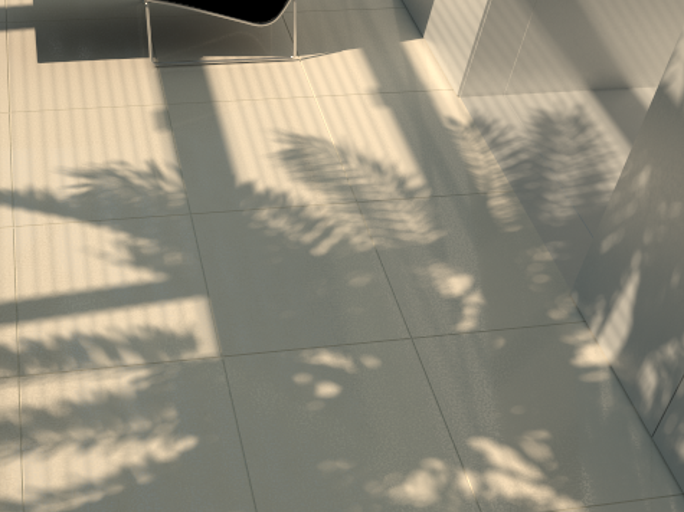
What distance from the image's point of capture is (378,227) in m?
6.21

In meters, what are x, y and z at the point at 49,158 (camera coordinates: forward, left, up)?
(6.64, 1.47, 0.47)

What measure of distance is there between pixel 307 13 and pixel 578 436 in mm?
4120

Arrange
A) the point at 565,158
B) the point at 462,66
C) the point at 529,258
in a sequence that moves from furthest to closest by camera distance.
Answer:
the point at 462,66 > the point at 565,158 > the point at 529,258

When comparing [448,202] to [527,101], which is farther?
[527,101]

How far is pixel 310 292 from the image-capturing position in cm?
573

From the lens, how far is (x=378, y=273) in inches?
231

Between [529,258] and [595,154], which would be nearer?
[529,258]

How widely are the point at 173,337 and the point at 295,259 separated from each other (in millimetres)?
799

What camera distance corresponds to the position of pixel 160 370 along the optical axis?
5.23 m

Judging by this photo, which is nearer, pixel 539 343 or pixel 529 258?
pixel 539 343

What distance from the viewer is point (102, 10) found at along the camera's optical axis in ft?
26.7

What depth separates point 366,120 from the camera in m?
7.12

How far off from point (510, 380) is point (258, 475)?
119 centimetres

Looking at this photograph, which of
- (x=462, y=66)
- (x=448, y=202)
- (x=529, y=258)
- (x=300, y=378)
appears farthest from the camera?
(x=462, y=66)

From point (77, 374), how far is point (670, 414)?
2397mm

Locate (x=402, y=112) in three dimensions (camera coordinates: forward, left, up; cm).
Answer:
(720, -34, 77)

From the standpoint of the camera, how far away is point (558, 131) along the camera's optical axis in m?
7.10

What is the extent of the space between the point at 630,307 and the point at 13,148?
330cm

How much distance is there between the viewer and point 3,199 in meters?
6.30

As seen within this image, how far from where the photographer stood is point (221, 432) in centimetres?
492

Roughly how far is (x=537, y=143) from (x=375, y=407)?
245cm

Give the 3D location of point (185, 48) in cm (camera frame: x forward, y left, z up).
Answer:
(777, 91, 119)
